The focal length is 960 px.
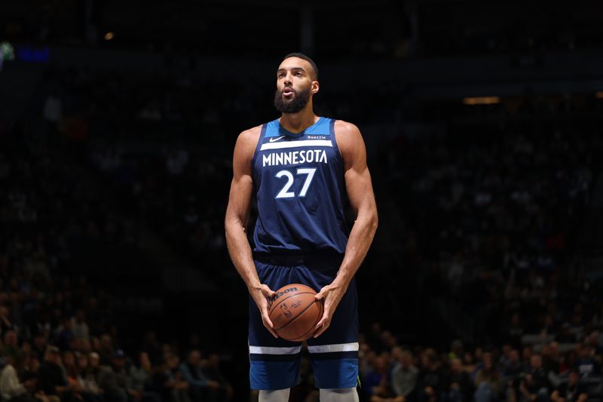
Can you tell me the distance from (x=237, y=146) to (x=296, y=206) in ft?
2.00

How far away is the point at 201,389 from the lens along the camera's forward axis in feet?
58.3

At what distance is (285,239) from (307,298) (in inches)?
19.6

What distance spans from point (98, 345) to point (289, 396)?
1133cm

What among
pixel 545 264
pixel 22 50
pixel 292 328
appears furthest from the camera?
pixel 22 50

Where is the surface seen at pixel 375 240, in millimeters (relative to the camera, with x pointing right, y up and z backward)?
(2052, -1104, -26594)

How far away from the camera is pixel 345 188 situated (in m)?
5.95

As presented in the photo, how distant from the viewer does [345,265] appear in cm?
561

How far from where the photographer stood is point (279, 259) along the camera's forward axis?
19.0 ft

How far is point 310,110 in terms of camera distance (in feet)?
19.6

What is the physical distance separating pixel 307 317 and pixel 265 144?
1.17m

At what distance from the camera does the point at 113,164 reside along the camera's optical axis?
26.6 metres

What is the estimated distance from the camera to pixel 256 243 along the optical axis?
5926 millimetres

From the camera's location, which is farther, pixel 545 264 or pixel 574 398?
pixel 545 264

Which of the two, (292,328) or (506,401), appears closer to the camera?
(292,328)

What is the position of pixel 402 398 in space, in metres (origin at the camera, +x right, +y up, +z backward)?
(1.78, -3.47, -16.92)

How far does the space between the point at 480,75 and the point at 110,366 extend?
66.0 ft

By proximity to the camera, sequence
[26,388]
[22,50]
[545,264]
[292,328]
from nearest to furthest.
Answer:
[292,328], [26,388], [545,264], [22,50]

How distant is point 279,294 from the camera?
5.49m

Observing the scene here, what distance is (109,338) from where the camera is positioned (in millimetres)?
17312

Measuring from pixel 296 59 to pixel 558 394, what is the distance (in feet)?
35.3

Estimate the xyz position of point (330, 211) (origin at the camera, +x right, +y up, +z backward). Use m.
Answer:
(0.17, -0.06, -5.79)

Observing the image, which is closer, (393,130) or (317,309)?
(317,309)
